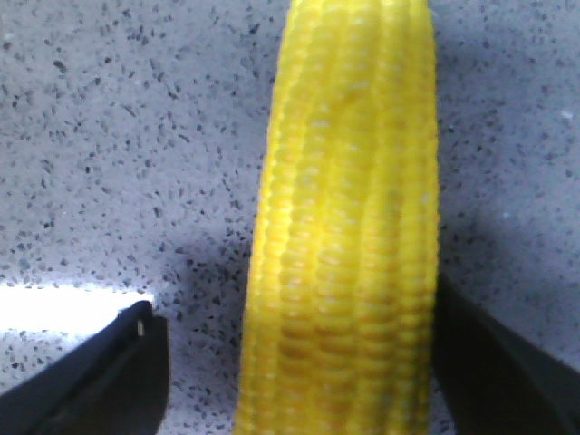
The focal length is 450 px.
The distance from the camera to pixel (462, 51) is 0.15 m.
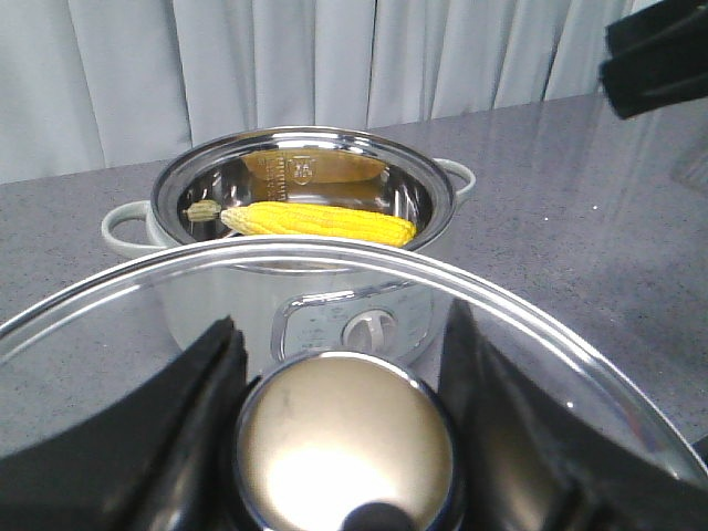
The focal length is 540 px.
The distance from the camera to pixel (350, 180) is 0.53 m.
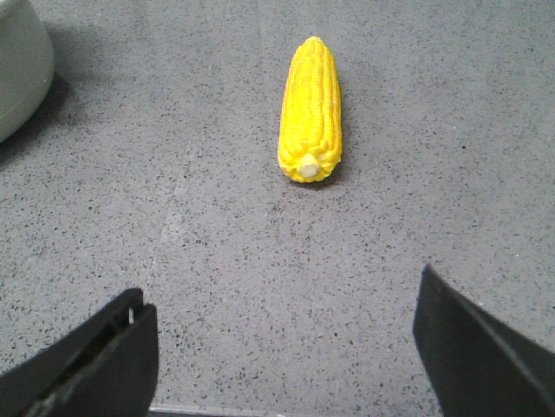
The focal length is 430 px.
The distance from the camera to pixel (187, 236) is 0.32 m.
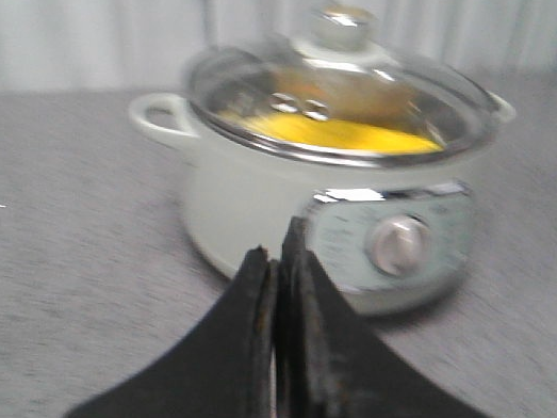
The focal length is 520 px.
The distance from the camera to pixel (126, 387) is 0.07 m.
